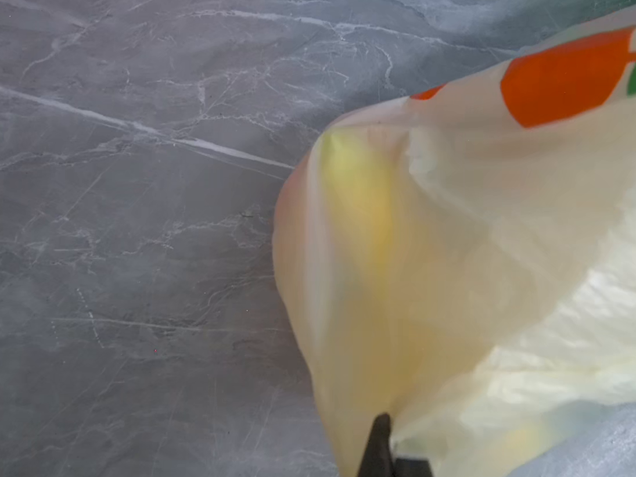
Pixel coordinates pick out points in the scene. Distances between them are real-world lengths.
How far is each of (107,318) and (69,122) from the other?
0.143 metres

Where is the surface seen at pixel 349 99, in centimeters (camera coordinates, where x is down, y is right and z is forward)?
(-10.2, 2.6, 30.0)

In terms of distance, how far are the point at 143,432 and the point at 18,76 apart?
0.267 meters

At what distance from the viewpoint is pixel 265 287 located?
0.265 metres

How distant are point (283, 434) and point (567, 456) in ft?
0.541

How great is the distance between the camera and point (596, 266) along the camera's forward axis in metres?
0.056

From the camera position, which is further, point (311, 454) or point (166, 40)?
point (166, 40)

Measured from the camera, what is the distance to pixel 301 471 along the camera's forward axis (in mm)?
231

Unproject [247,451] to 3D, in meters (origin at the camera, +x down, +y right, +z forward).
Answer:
(0.111, -0.036, 0.239)

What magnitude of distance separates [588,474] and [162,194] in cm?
31.4

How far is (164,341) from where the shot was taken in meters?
0.264

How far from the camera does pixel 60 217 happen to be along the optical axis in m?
0.299

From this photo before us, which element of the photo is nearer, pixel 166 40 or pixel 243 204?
pixel 243 204

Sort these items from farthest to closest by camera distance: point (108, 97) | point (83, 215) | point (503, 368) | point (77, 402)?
point (108, 97), point (83, 215), point (77, 402), point (503, 368)

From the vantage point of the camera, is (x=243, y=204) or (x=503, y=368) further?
(x=243, y=204)

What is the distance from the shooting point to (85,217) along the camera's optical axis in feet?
0.973

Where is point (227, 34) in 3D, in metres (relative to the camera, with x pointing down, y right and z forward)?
(-0.157, -0.070, 0.332)

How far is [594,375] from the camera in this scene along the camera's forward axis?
0.063 m

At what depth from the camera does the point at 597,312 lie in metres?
0.058

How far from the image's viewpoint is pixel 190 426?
0.247 meters

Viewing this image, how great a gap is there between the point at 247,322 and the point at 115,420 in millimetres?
84

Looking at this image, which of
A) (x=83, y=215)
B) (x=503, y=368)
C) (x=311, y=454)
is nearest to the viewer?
(x=503, y=368)

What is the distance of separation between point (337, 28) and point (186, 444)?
0.296 meters
